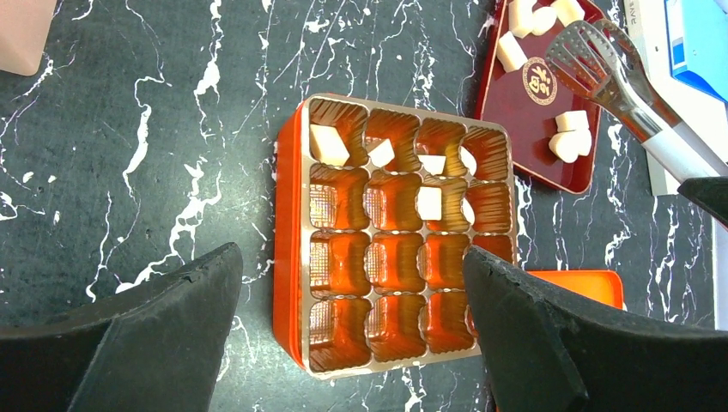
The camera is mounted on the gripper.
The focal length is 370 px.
<question>Is the orange-red compartmented box near [288, 232] less than 2 inches from where the fingers end?</question>
<answer>no</answer>
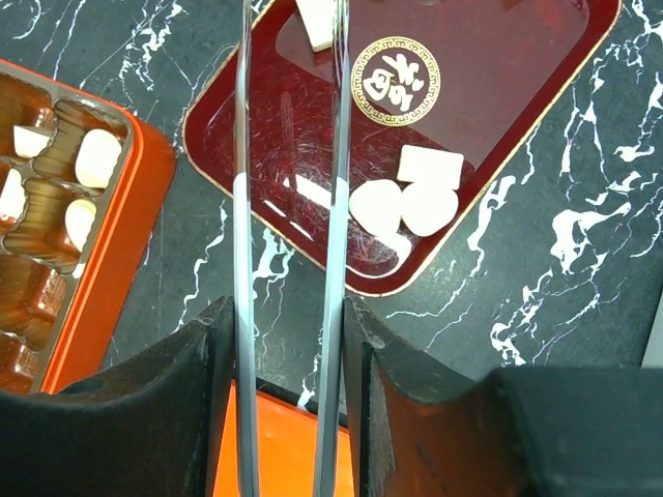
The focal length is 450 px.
<question>Is the dark red tray near [514, 114] less than 20 inches from where the fingers end?</question>
<answer>yes</answer>
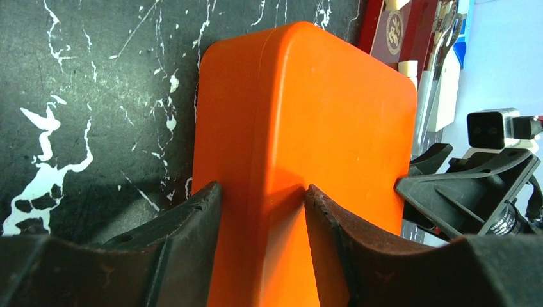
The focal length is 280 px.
<question>Is the box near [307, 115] less than 1.3 inches from where the fingers end?</question>
<answer>no</answer>
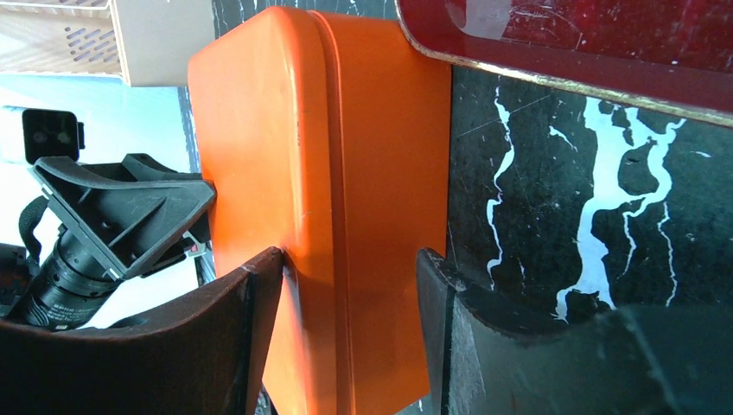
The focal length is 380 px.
<question>Is the box near [320, 130] less than 1 inch from where the fingers end?</question>
<answer>no</answer>
